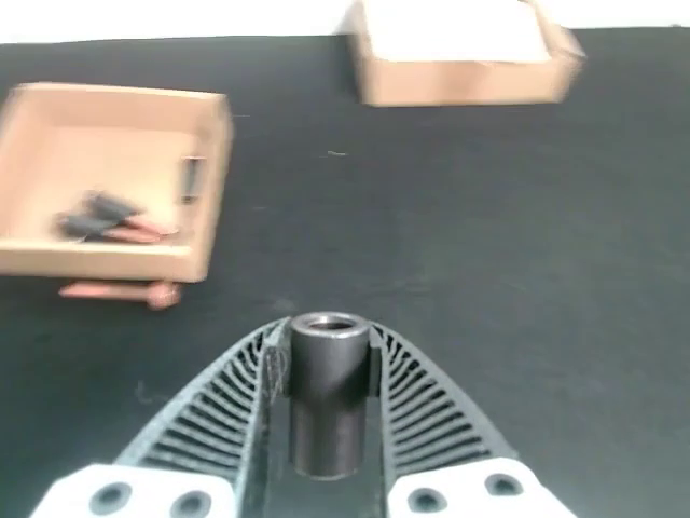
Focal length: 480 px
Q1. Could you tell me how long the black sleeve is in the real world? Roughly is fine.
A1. Probably 4cm.

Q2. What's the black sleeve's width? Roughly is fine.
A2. 2cm, roughly.

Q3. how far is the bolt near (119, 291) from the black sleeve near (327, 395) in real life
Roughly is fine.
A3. About 27cm, straight-line.

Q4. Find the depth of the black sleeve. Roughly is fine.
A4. Roughly 12cm.

